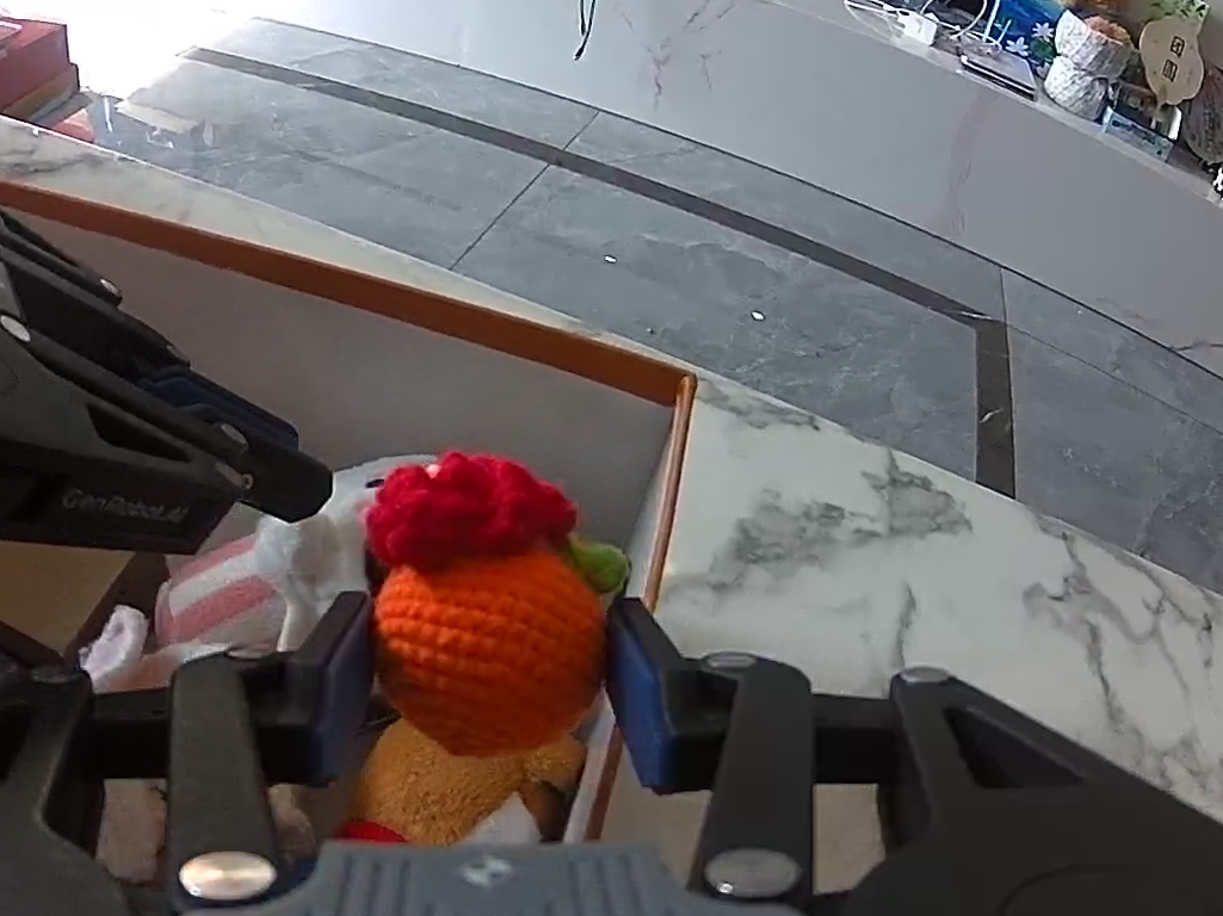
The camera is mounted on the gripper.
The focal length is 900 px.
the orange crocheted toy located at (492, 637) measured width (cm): 3.4
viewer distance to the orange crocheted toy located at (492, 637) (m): 0.124
